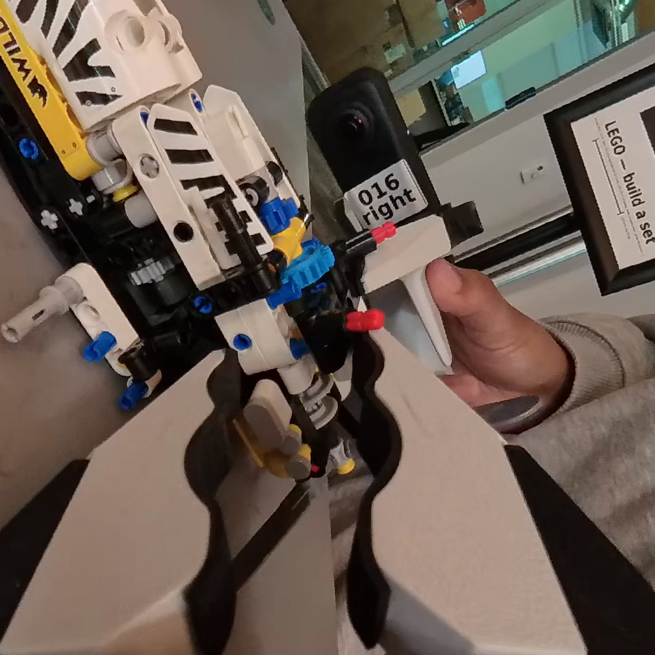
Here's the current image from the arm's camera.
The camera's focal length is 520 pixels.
(1) How far back from the lens is the spot at pixel 173,176?
Solution: around 12.9 cm
(2) How far back from the lens is the lego model at 45,1?
Solution: around 12.7 cm
(3) How far back from the lens is the spot at pixel 42,284?
Solution: around 13.7 cm
(4) How far back from the lens is the spot at pixel 521,206?
Solution: around 323.5 cm
(5) How far back from the lens is the spot at pixel 303,520?
Solution: around 21.2 cm
(6) How far back from the lens is the spot at pixel 350,31?
Solution: around 428.7 cm
